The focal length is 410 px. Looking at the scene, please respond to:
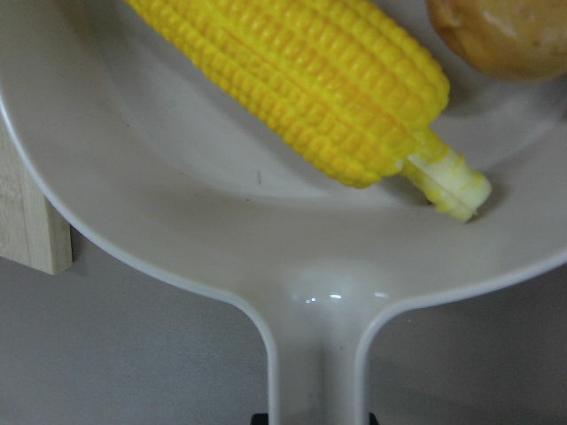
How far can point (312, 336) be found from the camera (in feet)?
0.459

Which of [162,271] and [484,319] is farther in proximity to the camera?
[484,319]

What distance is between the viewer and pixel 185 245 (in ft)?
0.492

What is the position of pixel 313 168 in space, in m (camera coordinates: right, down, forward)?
(0.013, -0.020, 0.180)

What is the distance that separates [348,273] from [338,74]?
0.065 meters

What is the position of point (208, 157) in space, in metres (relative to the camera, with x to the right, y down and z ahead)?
(-0.035, -0.027, 0.193)

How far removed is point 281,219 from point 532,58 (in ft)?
0.340

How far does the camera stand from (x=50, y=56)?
6.54 inches

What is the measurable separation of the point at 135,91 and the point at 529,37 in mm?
159

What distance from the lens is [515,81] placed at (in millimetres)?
125

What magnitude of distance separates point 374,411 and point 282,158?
0.148m

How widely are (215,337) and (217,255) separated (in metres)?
0.122

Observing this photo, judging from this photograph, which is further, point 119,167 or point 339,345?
point 119,167

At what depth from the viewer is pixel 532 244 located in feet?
0.370

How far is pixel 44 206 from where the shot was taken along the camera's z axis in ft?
0.823

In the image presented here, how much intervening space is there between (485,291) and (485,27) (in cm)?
7.3

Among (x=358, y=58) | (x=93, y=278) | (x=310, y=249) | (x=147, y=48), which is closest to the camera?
(x=358, y=58)

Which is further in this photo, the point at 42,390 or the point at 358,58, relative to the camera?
the point at 42,390

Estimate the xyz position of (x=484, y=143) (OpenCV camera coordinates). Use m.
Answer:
(0.077, -0.027, 0.159)

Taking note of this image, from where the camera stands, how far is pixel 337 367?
13.8 centimetres

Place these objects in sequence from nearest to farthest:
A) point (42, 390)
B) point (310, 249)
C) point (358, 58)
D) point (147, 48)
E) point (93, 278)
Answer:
1. point (358, 58)
2. point (310, 249)
3. point (147, 48)
4. point (93, 278)
5. point (42, 390)

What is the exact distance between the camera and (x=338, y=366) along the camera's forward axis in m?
0.138

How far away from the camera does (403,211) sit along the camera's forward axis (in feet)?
0.530
